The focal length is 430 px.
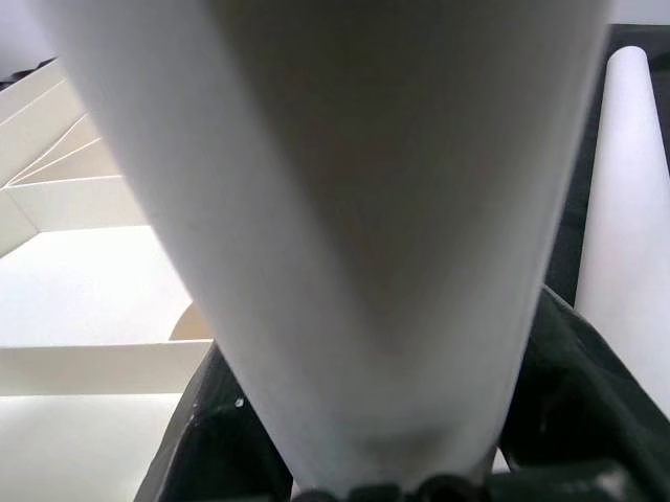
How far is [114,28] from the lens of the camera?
3.8 cm

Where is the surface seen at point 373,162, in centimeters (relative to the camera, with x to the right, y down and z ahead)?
(0.4, -0.8, 4.2)

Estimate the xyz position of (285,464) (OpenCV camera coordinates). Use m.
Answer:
(-0.008, 0.034, 0.065)

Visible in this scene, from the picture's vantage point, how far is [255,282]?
0.050 m

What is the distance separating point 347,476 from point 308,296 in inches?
1.21

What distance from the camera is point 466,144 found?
4.3 cm

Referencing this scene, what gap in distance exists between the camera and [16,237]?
10.68 inches

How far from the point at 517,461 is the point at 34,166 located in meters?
0.333

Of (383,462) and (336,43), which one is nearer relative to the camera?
(336,43)

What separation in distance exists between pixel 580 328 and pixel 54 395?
207 mm

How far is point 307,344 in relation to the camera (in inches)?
2.12

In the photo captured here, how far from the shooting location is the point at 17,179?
0.274 metres

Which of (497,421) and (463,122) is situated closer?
(463,122)

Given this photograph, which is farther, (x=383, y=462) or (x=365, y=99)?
(x=383, y=462)

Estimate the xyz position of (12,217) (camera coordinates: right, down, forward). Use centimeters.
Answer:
(-20.5, -1.8, 26.7)

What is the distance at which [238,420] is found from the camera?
0.060 meters

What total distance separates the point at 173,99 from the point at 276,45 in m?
0.012

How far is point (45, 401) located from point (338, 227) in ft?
0.661

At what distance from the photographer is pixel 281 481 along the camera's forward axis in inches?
2.59

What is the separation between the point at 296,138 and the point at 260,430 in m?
0.043

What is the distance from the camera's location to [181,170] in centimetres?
4.5
